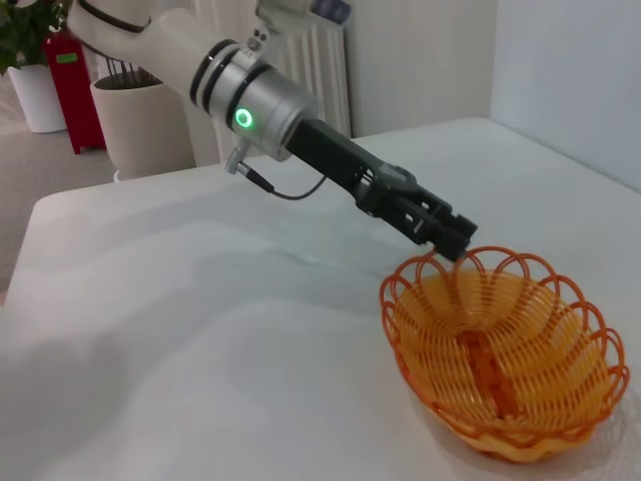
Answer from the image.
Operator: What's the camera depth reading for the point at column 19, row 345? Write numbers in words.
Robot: four hundred sixty-five millimetres
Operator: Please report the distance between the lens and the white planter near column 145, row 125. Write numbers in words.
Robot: two thousand one hundred thirty-four millimetres
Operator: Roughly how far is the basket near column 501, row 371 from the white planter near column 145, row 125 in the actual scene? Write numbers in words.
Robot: one thousand nine hundred sixty-nine millimetres
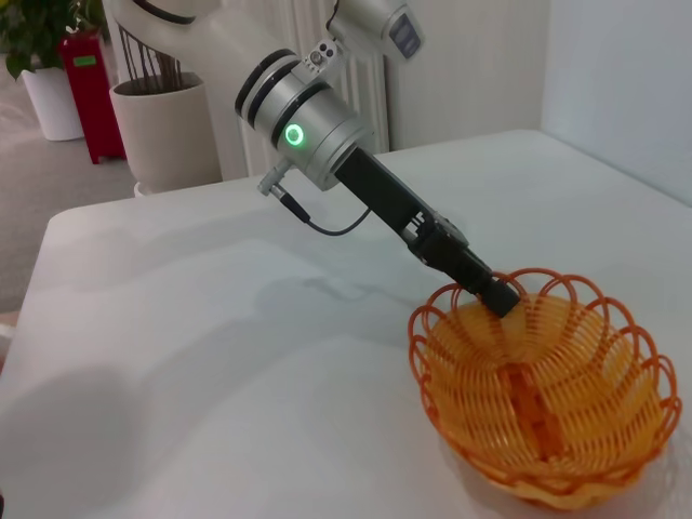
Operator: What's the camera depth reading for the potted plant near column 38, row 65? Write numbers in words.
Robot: three thousand three hundred six millimetres
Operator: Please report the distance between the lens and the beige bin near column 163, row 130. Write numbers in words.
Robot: two thousand one hundred thirty-three millimetres
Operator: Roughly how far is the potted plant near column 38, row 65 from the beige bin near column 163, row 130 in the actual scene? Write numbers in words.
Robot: one thousand six hundred fifteen millimetres
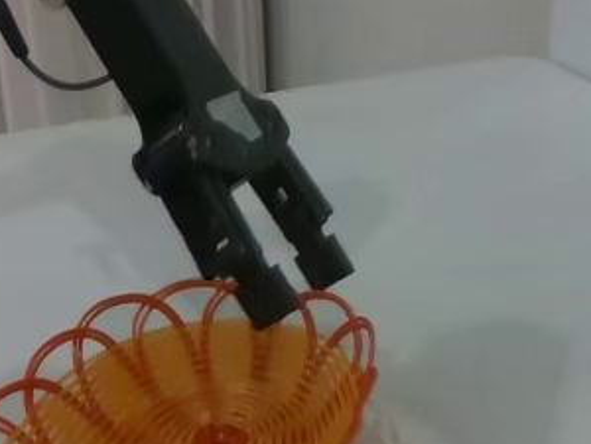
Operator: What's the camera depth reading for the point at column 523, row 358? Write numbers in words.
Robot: four hundred ninety-six millimetres
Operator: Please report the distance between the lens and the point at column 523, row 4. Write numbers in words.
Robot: one thousand one hundred twenty-four millimetres
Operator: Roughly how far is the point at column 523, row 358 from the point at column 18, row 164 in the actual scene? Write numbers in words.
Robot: three hundred sixty-one millimetres
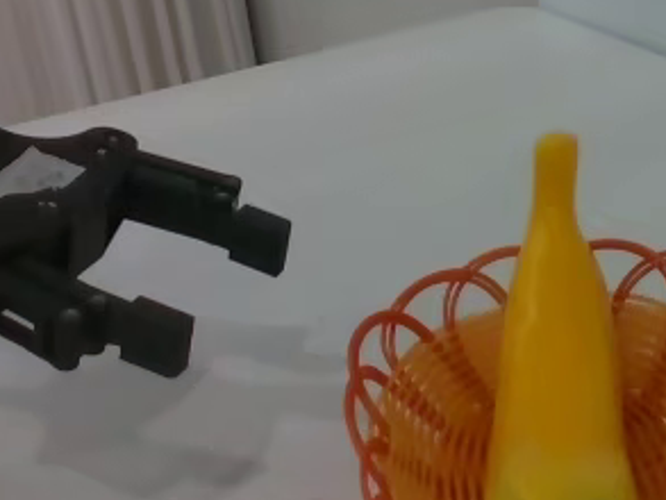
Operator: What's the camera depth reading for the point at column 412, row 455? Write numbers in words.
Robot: three hundred eighty-nine millimetres
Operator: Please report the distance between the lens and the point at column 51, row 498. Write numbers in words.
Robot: four hundred forty-three millimetres
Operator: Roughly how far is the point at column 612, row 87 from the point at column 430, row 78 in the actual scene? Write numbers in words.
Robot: one hundred eight millimetres
